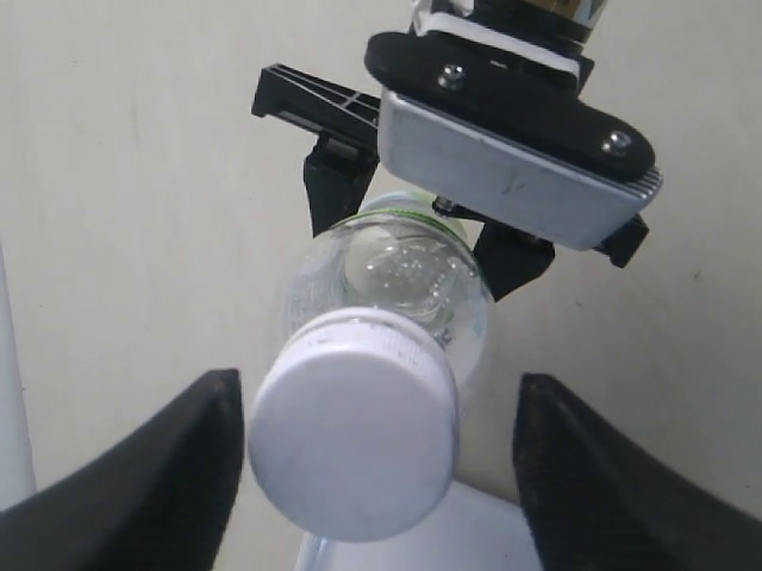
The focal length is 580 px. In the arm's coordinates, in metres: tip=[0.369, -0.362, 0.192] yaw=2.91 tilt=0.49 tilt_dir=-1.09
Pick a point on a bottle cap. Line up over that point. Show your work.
Bottle cap: pixel (354, 435)
Going straight down, the gripper lands at: (386, 415)
Error right in the picture: about 0.000 m
Error up in the picture: about 0.001 m
Picture right, in the arm's axes = (cos(yaw), sin(yaw)) = (cos(2.91), sin(2.91)) = (-0.973, 0.230)
Picture up, in the arm's axes = (-sin(yaw), cos(yaw)) = (-0.230, -0.973)
Move = error right * picture right + error up * picture up = 0.000 * (-0.973, 0.230) + 0.001 * (-0.230, -0.973) = (0.000, -0.001) m
Target = tip + move = (0.369, -0.362) + (0.000, -0.001) = (0.369, -0.363) m
Length of the move = sqrt(0.000^2 + (-0.001)^2) = 0.001 m
Already lined up (within 0.02 m)? 0.001 < 0.02, so yes
